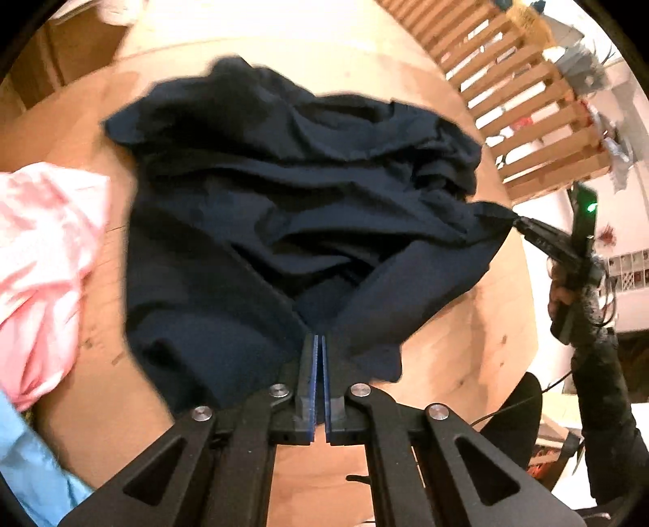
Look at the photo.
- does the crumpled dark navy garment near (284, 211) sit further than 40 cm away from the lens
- No.
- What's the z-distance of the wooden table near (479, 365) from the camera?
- Approx. 29.5 cm.
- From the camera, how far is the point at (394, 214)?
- Approx. 22.2 cm.
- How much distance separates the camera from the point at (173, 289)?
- Approx. 17.3 cm.
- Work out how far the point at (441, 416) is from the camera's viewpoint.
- Approx. 6.1 cm.
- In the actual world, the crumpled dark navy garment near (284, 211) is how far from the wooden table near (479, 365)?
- Approx. 33.5 cm.
